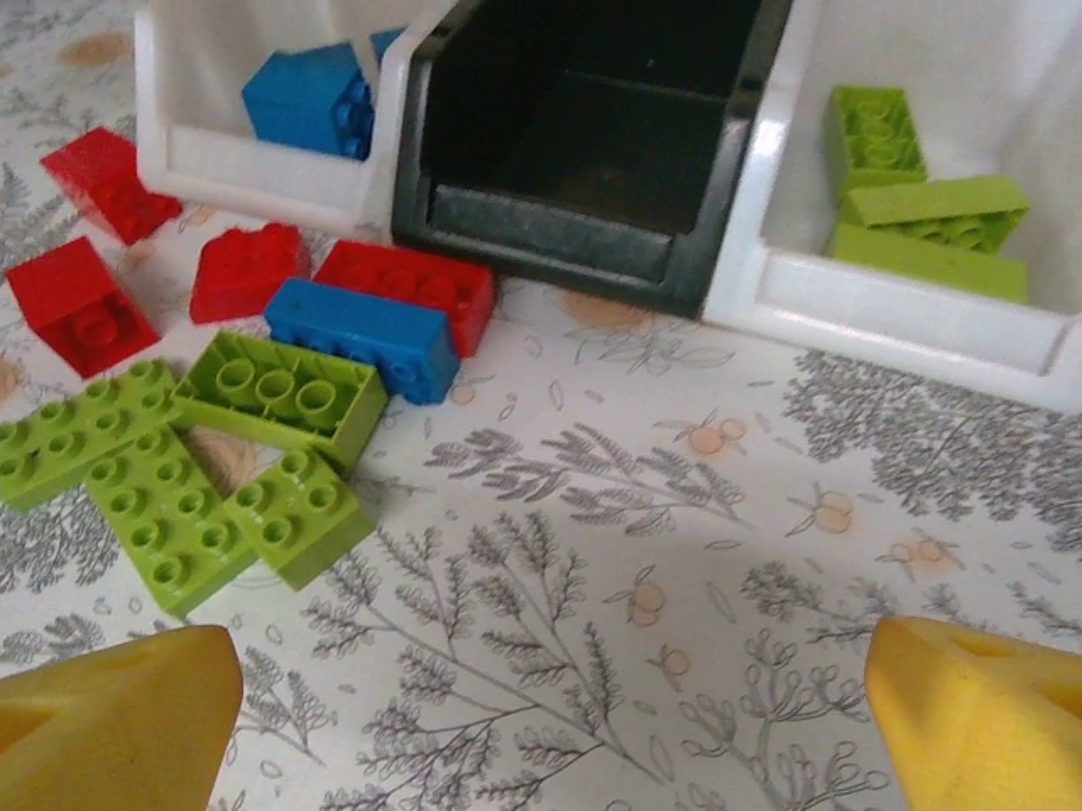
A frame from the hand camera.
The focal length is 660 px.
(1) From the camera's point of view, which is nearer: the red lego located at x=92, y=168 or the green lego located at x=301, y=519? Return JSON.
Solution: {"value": "green lego"}
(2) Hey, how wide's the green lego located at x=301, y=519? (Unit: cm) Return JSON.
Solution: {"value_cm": 3.1}
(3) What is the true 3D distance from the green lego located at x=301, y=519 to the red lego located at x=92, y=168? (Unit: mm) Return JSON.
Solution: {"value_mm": 200}
